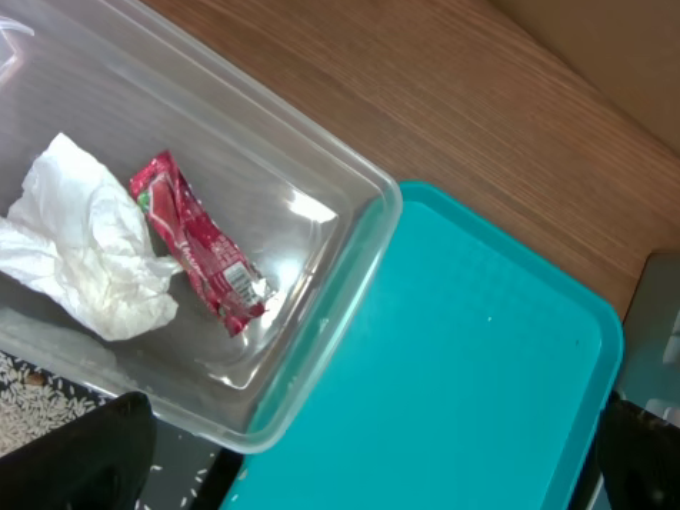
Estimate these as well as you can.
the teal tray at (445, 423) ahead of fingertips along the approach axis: 0.23m.
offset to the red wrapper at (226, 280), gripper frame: Left: 0.11m, down: 0.09m, forward: 0.21m.
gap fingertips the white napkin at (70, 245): 0.27m.
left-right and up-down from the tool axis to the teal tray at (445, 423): Right: 0.06m, down: 0.24m.
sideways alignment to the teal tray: Right: 0.06m.
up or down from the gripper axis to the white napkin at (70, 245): Down.
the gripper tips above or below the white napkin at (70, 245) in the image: Below.
